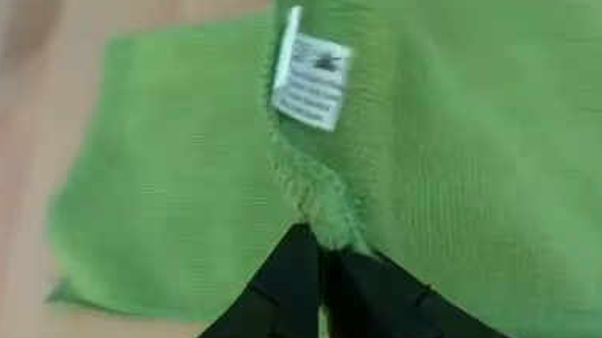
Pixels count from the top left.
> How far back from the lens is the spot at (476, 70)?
~0.206 m
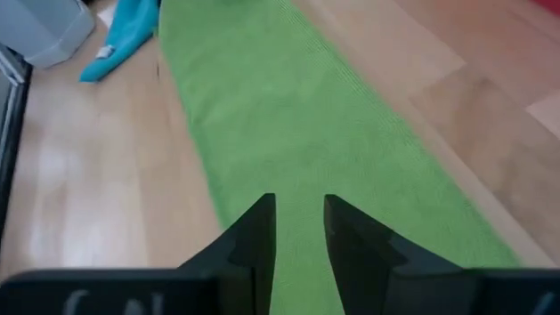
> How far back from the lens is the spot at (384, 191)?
~0.184 m
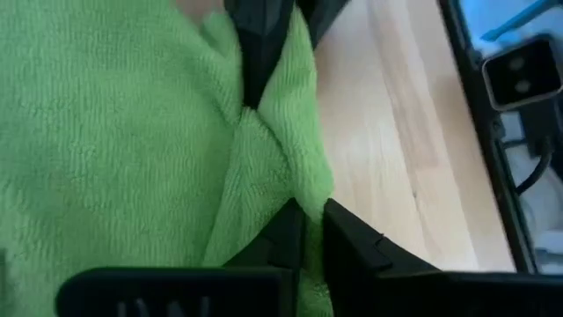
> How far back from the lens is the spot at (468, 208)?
~0.215 m
